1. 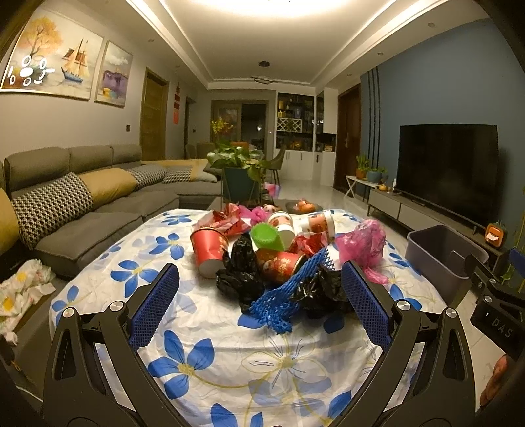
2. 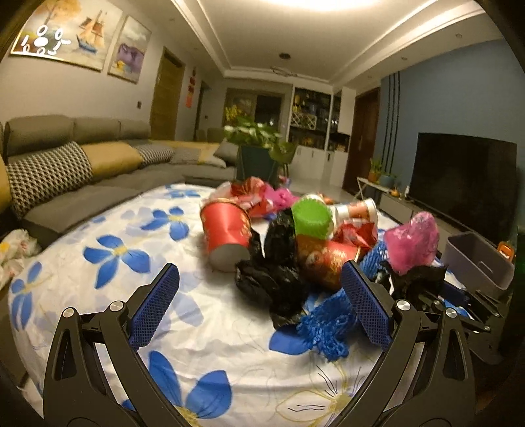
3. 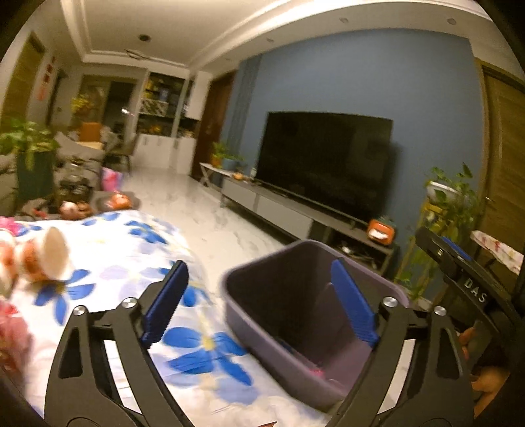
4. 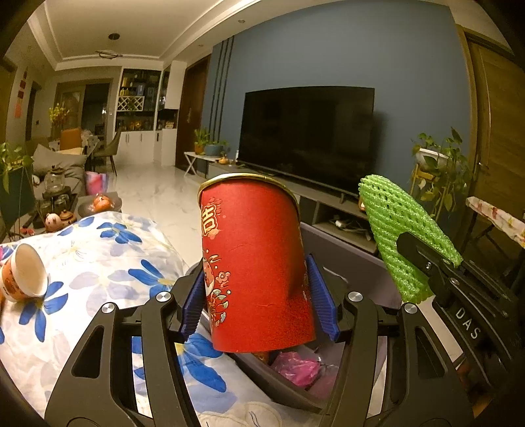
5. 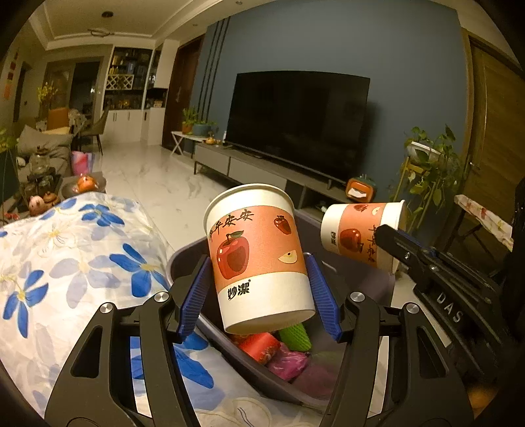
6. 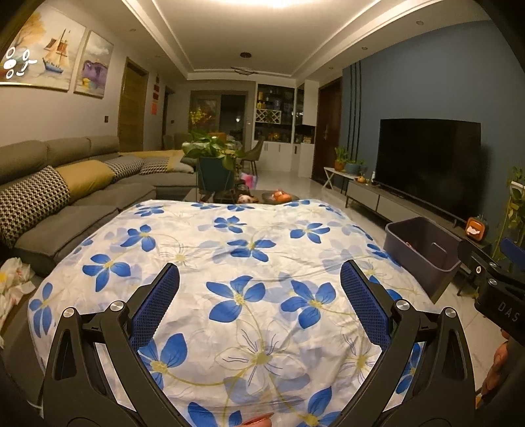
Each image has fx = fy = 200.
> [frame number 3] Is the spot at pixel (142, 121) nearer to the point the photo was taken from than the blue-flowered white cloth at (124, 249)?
No.
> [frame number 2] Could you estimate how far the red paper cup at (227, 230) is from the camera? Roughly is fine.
It's 244 mm away.
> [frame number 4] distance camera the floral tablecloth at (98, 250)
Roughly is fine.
Roughly 232 mm from the viewpoint.
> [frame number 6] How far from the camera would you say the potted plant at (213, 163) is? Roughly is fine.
819 mm, roughly.
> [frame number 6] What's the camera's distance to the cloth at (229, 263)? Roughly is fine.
Maybe 296 mm.
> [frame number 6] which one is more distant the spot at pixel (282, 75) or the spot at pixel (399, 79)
The spot at pixel (282, 75) is the more distant one.
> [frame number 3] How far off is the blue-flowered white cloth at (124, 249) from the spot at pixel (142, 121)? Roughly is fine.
Just about 4986 mm.
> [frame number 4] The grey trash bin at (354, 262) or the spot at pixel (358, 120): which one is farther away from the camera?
That would be the spot at pixel (358, 120).
